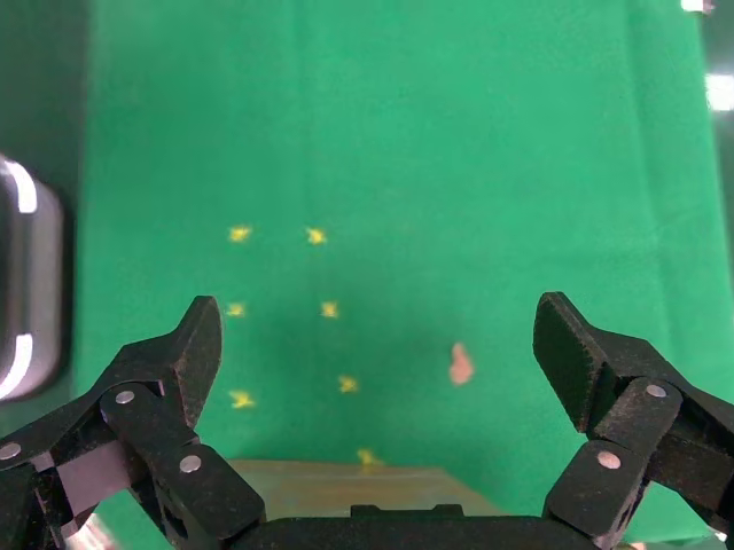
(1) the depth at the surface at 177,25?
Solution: approx. 18 inches
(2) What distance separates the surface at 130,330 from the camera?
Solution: approx. 16 inches
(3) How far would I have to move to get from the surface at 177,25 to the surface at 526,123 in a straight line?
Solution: approx. 13 inches
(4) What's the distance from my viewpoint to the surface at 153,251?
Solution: approx. 16 inches
